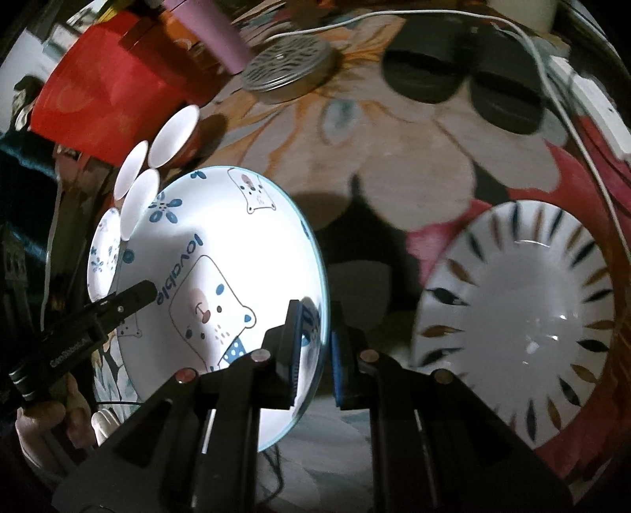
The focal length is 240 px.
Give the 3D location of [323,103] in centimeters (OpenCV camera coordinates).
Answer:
(1.4, -17.6, 25.2)

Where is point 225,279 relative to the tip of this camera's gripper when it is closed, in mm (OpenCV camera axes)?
(-58, -18, 23)

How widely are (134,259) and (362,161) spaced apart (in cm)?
22.3

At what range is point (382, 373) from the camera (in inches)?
2.66

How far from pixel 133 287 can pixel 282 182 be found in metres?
0.174

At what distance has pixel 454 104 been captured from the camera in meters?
0.192

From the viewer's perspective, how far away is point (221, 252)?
0.157 m

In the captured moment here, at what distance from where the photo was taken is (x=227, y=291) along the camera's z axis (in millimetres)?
150

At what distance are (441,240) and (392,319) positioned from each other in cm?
7.4

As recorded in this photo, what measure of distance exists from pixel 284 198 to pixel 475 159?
0.605ft

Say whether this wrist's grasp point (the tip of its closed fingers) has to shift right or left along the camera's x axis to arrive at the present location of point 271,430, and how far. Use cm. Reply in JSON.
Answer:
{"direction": "left", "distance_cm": 2.1}

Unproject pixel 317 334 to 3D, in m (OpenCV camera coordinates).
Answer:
(0.003, 0.039, 0.111)

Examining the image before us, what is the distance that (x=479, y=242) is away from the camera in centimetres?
14.3

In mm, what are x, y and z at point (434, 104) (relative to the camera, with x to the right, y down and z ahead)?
(131, -157, 201)

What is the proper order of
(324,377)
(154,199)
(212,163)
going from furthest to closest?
(212,163), (324,377), (154,199)

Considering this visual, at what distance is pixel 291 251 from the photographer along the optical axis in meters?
0.129

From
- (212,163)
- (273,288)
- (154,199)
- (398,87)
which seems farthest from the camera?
(212,163)

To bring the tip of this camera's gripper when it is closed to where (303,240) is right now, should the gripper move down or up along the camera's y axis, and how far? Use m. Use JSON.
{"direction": "up", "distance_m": 0.042}

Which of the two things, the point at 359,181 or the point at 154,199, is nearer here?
the point at 154,199

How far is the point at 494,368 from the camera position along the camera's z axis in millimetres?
129

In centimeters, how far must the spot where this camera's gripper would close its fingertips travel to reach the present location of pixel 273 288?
2.8

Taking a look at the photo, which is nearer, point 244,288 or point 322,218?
point 244,288

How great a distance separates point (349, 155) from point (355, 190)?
0.040 meters

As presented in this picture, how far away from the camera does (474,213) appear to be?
168mm

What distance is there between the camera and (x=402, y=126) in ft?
0.685

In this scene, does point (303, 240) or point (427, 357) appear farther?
point (427, 357)

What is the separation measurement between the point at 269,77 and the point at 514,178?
30.0 centimetres
